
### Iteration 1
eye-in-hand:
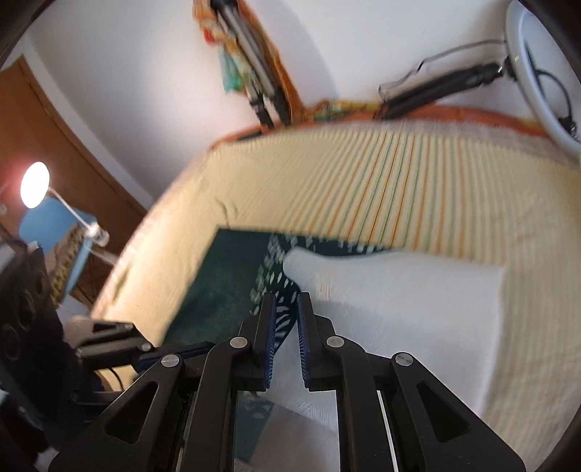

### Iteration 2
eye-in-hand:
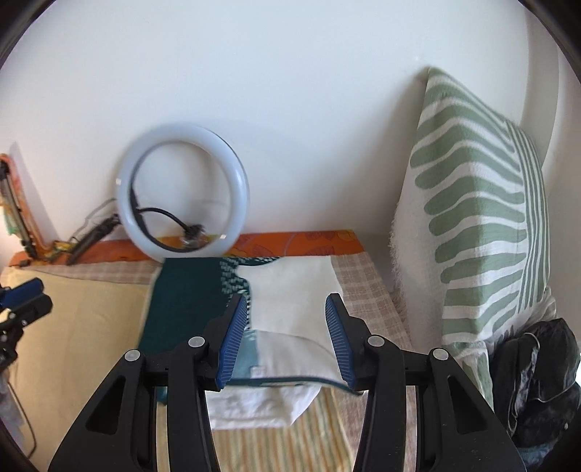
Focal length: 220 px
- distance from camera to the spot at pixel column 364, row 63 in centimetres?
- 26.9 centimetres
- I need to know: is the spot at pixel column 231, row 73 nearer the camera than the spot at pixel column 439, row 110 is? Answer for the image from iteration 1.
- no
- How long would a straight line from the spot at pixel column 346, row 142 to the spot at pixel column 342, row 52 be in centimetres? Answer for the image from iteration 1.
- 17.8 centimetres
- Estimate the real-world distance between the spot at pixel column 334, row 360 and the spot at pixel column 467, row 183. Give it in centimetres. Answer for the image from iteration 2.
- 32.5 centimetres
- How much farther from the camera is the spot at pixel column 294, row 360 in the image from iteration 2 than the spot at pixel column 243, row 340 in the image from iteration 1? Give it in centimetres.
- 14.6 centimetres
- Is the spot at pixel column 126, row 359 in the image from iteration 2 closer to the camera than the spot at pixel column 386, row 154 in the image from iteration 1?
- yes
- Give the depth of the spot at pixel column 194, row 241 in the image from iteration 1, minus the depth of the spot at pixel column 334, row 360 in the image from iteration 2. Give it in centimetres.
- 4.7 centimetres
